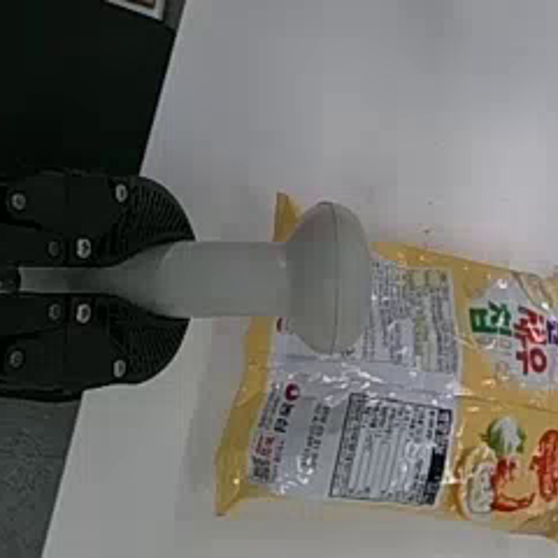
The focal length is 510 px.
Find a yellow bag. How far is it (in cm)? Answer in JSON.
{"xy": [424, 424], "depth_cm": 28.6}
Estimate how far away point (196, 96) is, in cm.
34.7
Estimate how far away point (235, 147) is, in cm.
35.0
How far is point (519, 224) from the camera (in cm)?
42.7
